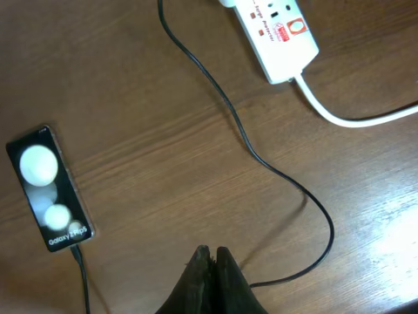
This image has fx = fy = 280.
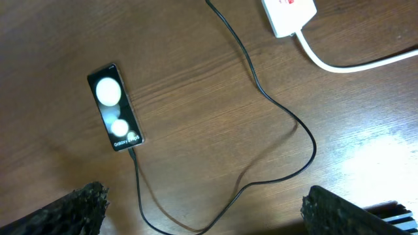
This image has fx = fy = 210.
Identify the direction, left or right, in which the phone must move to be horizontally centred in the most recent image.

right

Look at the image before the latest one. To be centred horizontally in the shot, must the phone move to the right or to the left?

right

